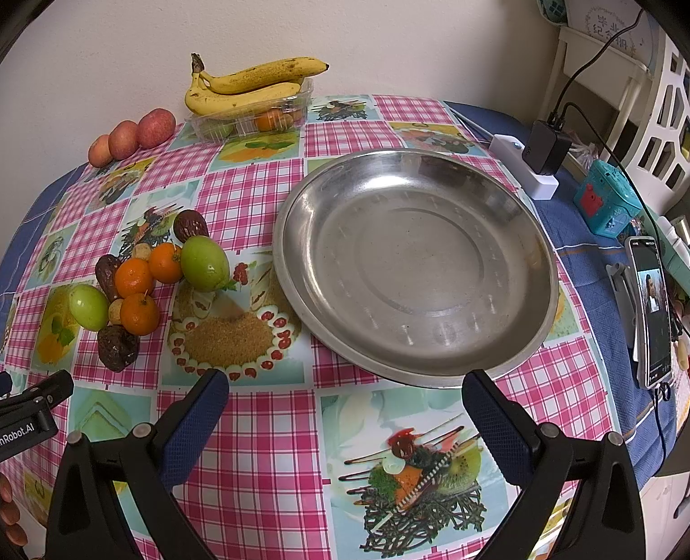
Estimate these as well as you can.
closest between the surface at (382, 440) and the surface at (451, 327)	The surface at (382, 440)
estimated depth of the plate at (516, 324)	185 mm
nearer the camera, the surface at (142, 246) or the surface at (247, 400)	The surface at (247, 400)
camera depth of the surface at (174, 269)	201 mm
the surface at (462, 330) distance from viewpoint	193 mm
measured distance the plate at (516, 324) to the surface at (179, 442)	222 mm
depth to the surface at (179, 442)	61 mm
